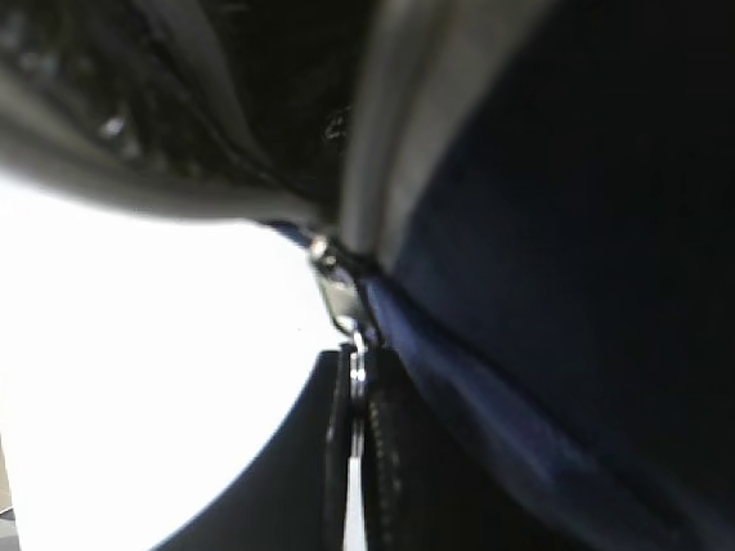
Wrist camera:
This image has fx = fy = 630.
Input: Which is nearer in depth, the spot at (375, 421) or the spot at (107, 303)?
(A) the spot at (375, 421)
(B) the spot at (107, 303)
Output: A
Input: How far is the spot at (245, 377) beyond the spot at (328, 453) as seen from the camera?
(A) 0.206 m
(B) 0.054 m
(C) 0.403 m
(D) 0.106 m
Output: D
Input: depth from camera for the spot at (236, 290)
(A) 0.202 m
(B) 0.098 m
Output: A
